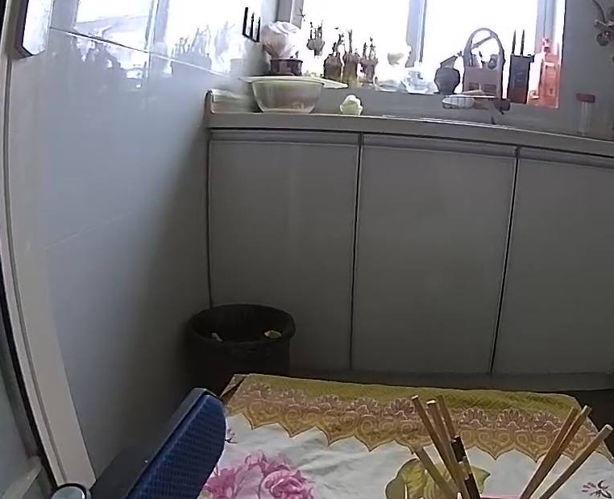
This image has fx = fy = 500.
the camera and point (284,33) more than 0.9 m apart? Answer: Yes
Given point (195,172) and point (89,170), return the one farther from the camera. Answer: Point (195,172)
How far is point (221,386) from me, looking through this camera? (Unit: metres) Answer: About 1.10 m
